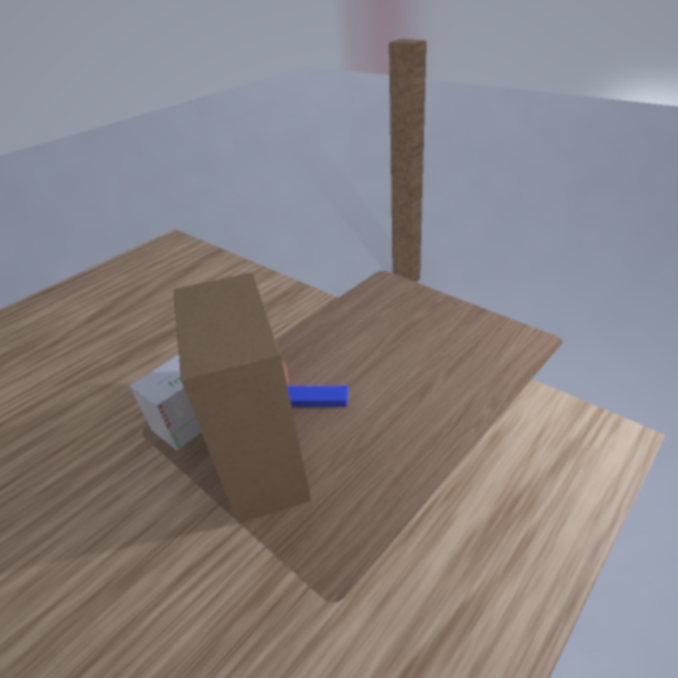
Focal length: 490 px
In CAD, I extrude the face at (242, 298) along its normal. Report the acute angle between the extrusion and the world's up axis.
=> around 0 degrees
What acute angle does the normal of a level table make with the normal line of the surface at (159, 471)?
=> around 0 degrees
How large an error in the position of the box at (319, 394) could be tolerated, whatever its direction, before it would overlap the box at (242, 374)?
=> around 0.7 centimetres
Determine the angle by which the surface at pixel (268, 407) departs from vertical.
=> around 0 degrees
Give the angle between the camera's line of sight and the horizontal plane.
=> around 38 degrees
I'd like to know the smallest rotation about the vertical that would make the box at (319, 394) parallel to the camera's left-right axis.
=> around 5 degrees
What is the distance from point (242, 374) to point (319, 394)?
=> around 23.1 centimetres
